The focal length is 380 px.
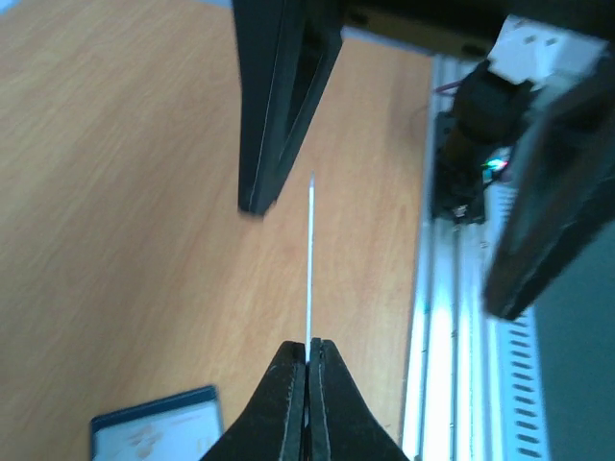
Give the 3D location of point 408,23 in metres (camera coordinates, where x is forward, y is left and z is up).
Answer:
(0.116, -0.032, 0.064)

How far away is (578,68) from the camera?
2.109ft

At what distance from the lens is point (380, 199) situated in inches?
18.66

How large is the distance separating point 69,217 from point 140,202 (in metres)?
0.075

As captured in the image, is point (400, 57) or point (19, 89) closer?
point (19, 89)

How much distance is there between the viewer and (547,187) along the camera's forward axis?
0.343 ft

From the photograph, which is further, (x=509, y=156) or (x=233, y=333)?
(x=509, y=156)

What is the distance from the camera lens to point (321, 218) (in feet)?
1.469

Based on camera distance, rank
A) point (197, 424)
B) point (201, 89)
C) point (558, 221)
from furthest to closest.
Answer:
point (201, 89), point (197, 424), point (558, 221)

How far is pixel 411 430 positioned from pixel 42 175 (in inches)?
18.96

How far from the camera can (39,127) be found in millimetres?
478

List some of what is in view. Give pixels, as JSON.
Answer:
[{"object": "credit card", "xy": [309, 260]}]

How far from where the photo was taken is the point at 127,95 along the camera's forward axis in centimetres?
52.9

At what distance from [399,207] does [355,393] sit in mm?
420

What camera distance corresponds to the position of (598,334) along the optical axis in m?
0.397

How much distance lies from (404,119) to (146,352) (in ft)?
1.514

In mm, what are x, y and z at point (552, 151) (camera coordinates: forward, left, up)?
(109, -73, 22)

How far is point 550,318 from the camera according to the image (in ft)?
1.318
